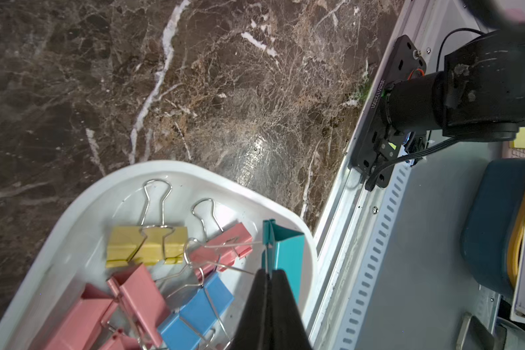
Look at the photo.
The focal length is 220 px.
What's the hand-relative offset to the pink clip seen at [131, 284]? Answer in a sentence. -> Head 9.1 cm to the left, 4.8 cm down and 3.2 cm forward.
Break down the path from the hand to the blue clip seen at [197, 315] into its three gripper-frame parts. Reply in plain English. -> Looks like 5.3 cm to the left, 8.3 cm down and 3.2 cm forward.
